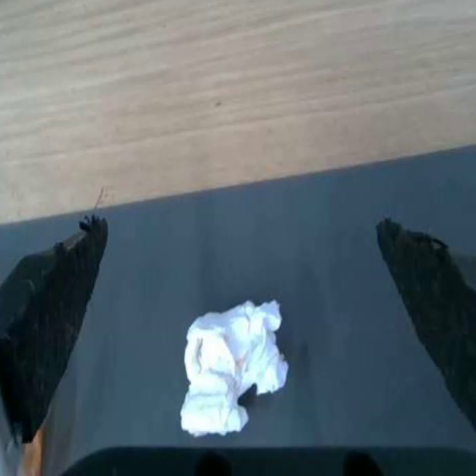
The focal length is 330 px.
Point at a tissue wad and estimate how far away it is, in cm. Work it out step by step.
Pixel: (234, 367)
Opposite edges: (185, 370), (288, 367)
Size in the image = sqrt((288 - 185)**2 + (370 - 367)**2) = 103 px
Actual size ~ 4.8 cm
Distance = focal length * actual size / size in the image = 330 * 4.8 / 103 = 15.4 cm
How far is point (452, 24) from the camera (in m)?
0.25
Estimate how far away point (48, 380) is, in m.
0.08
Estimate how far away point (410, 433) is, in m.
0.16
